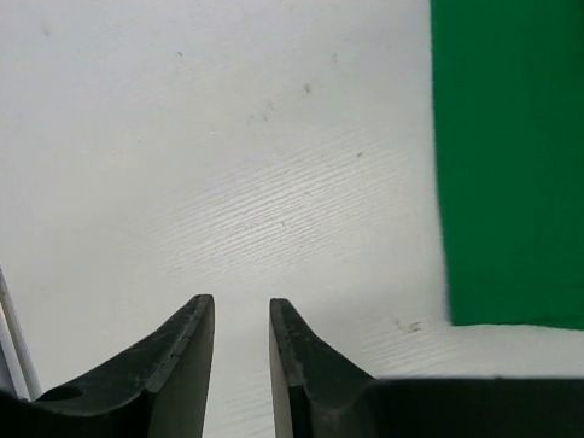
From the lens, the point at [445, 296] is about 0.340 m away.
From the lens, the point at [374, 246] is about 0.346 m away.
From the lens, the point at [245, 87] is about 0.363 m away.
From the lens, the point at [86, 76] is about 0.371 m away.
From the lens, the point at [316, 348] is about 0.099 m away.
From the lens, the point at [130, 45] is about 0.371 m away.
